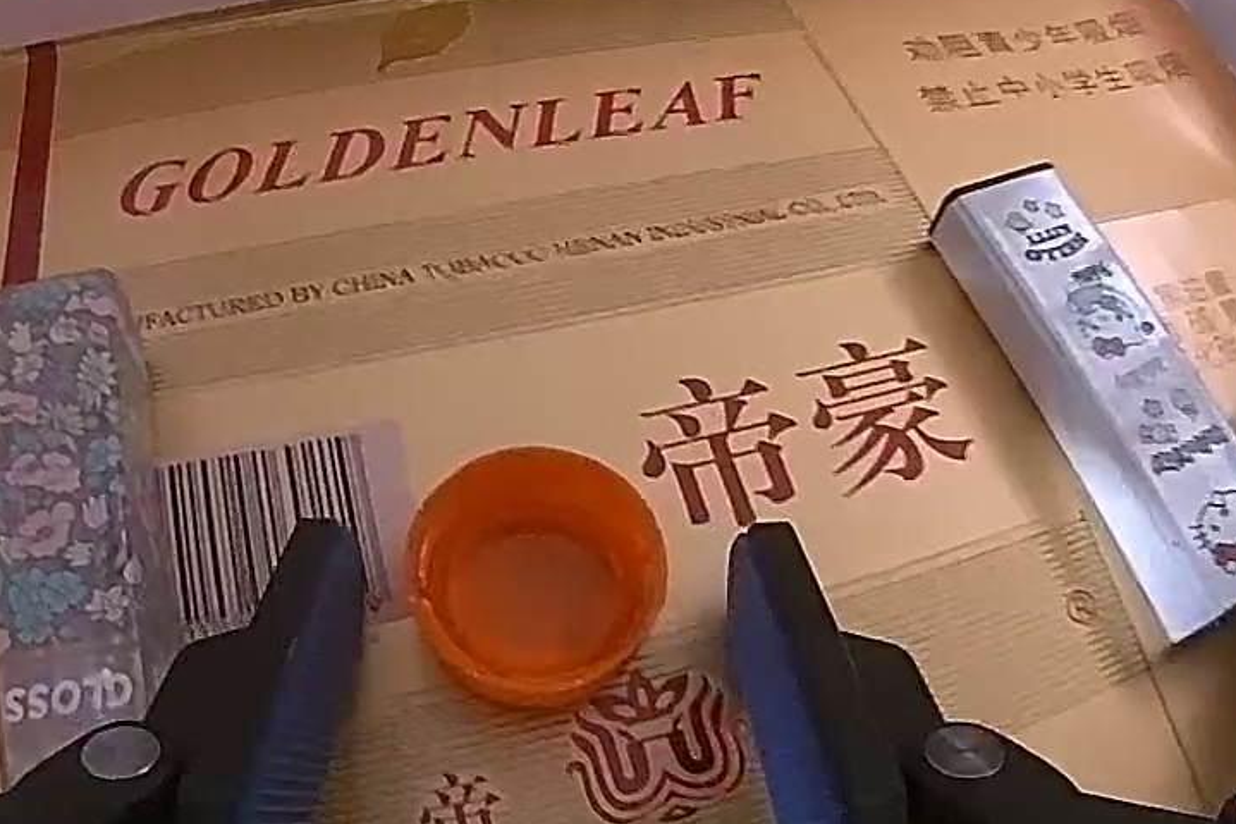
[request] Width of the orange cap please.
[reply] 3.0 centimetres
